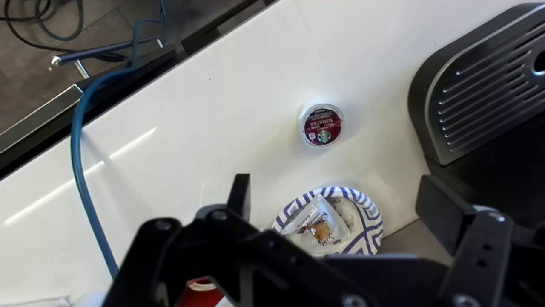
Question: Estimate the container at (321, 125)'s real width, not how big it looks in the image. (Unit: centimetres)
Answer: 4.4 centimetres.

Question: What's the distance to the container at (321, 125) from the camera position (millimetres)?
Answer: 331 millimetres.

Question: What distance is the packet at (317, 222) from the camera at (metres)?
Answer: 0.387 metres.

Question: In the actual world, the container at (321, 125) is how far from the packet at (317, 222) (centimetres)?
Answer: 12.8 centimetres.

